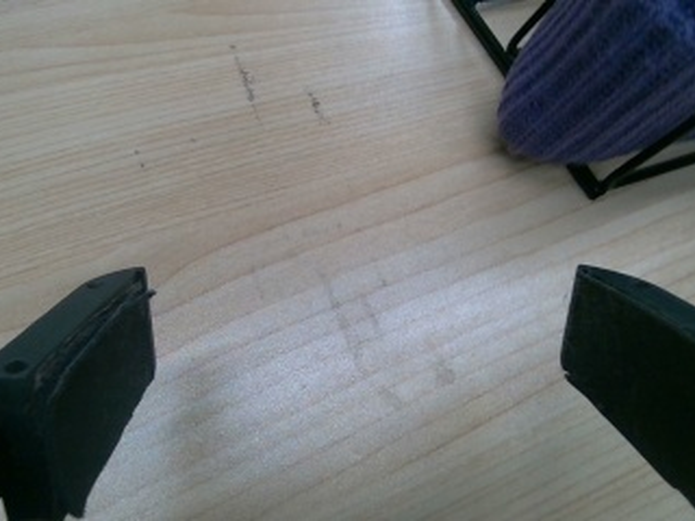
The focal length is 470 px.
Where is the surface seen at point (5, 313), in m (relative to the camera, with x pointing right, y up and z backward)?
(-0.099, -0.015, -0.127)

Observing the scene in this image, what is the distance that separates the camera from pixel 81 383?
0.066m

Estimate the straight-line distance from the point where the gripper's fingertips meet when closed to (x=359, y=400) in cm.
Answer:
3.5

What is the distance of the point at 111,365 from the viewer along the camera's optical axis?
7.5 cm

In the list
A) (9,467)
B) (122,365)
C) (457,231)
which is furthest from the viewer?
(457,231)

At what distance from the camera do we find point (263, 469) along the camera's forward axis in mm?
119

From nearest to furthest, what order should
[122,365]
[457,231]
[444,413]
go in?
[122,365] < [444,413] < [457,231]

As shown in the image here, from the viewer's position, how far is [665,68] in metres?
0.119

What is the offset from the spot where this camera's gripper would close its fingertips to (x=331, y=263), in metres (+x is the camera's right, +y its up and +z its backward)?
(-0.005, 0.007, -0.031)

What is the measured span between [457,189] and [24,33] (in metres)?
0.173

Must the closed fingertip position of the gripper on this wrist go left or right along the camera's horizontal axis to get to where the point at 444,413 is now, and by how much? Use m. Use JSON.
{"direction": "right", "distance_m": 0.026}

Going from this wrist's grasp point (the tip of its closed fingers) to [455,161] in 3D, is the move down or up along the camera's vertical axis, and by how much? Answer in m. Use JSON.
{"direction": "up", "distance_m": 0.042}

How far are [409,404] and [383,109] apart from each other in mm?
103

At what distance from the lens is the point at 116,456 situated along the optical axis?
0.116 meters

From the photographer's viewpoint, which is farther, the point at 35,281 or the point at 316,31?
the point at 316,31

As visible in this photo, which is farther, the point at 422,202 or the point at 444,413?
the point at 422,202

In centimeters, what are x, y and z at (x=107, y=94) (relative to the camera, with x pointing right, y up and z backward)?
(-8.7, 6.0, -16.3)

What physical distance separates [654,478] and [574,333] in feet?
0.207

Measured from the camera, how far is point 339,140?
6.49 inches

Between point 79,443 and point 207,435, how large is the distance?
0.059 m

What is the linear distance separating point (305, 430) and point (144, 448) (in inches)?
1.66

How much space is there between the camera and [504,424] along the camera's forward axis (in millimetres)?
131

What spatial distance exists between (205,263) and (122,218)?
32mm

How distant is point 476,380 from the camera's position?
0.444 feet

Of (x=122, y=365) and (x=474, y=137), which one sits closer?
(x=122, y=365)

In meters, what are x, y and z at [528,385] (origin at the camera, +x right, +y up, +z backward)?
(0.050, -0.035, -0.136)

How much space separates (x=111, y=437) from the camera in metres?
0.076
